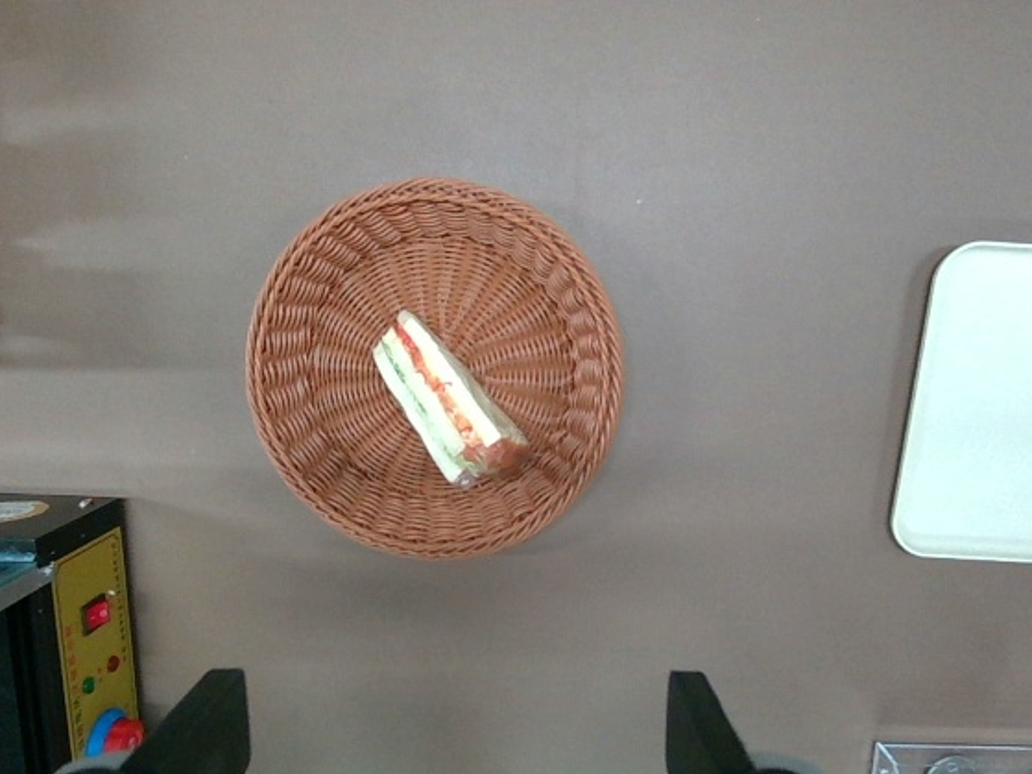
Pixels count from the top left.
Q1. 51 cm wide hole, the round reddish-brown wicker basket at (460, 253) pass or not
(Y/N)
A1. Y

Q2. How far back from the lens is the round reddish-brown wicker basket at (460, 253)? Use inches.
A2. 22.6 in

